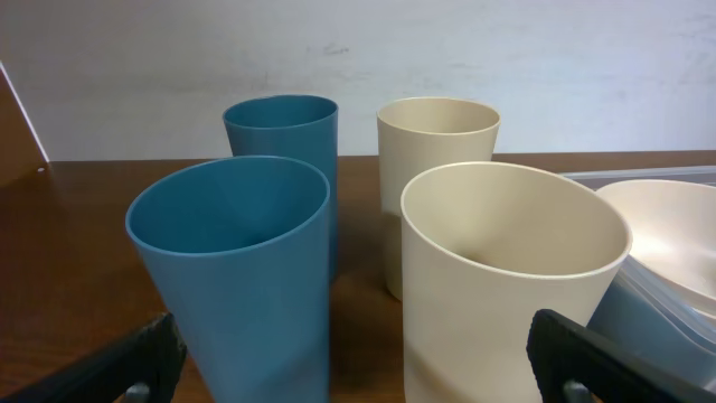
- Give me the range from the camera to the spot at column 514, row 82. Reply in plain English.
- Maybe 0.564 m.
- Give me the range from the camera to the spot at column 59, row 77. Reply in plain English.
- Maybe 0.571 m.
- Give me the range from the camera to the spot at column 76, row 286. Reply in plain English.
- Maybe 0.358 m.
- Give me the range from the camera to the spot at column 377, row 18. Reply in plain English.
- Maybe 0.522 m.
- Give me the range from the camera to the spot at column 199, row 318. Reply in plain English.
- Maybe 0.146 m.
